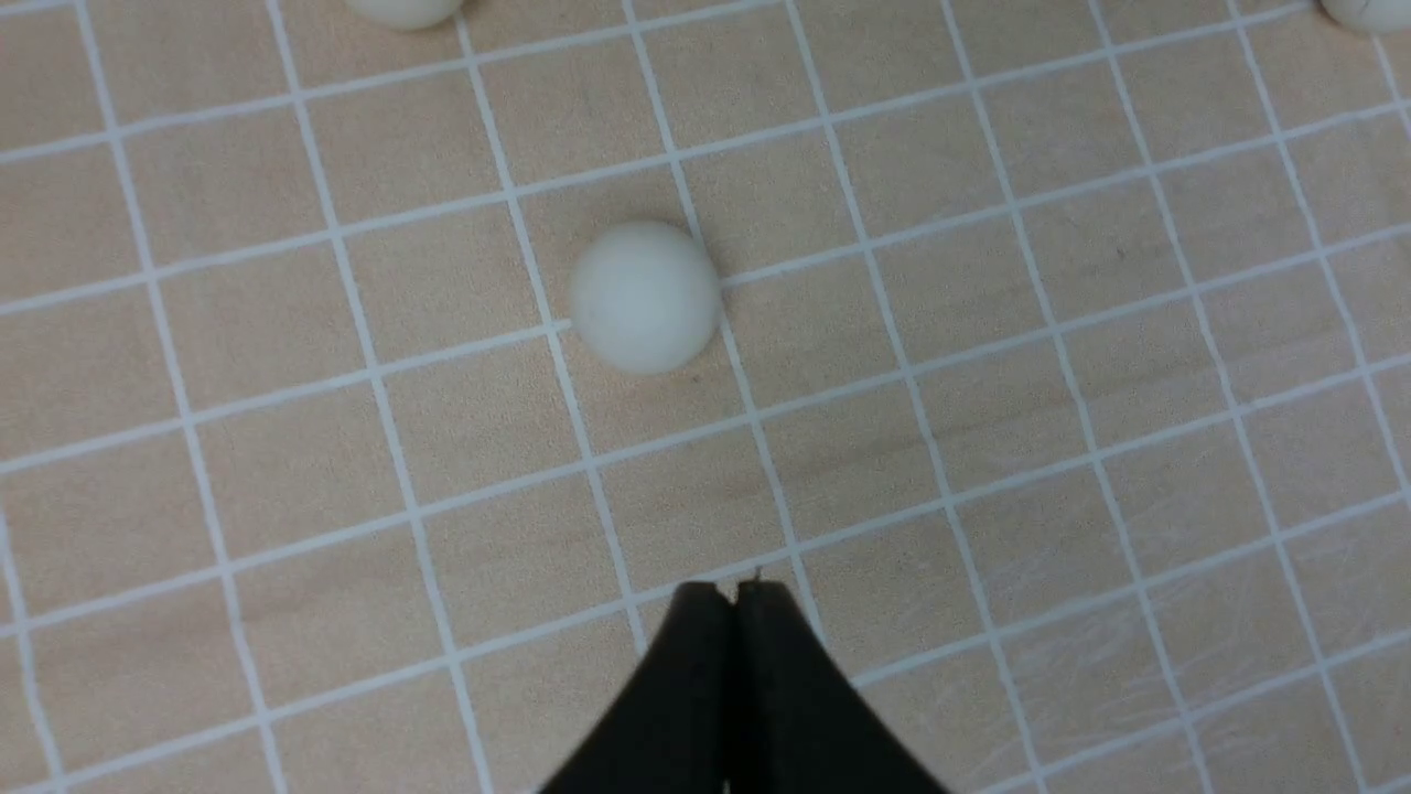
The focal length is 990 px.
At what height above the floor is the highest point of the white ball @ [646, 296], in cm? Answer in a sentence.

Its top is 3.4 cm up.

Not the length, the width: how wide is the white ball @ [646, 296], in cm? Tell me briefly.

3.8 cm or so.

